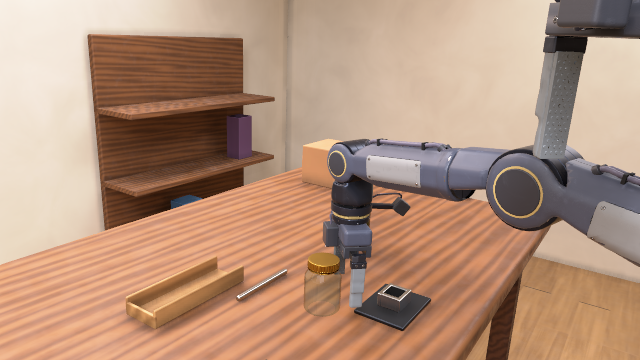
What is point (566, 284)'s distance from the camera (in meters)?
2.779

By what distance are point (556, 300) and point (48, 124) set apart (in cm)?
273.2

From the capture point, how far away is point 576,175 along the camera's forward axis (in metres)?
0.519

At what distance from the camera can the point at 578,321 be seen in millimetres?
2411

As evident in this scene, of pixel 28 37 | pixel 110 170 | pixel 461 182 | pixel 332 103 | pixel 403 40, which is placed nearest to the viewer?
pixel 461 182

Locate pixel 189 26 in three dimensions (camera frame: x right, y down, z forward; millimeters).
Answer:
(-798, -938, 3027)

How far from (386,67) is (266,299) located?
2.727 meters

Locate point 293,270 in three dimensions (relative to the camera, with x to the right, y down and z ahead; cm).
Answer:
(-5.7, 19.5, 106.6)

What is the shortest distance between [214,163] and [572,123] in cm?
215.6

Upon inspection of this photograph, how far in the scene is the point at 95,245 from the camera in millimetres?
1149

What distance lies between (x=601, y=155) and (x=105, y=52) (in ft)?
9.053

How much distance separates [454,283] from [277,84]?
9.899ft

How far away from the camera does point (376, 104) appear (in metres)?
3.521

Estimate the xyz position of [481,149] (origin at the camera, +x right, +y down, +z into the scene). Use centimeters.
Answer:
(20.4, -3.8, 62.5)

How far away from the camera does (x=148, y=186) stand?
8.665ft

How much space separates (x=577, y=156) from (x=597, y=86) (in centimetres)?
255.2

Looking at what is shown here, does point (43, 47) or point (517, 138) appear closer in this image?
point (43, 47)

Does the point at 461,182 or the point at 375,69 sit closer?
the point at 461,182

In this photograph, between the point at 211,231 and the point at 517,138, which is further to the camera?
the point at 517,138

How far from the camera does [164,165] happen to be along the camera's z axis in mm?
3017

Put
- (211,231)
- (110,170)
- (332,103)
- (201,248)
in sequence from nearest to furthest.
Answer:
(201,248) → (211,231) → (110,170) → (332,103)

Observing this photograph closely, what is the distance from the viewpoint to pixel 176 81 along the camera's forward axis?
2973 millimetres

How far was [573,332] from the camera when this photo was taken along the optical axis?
7.600ft
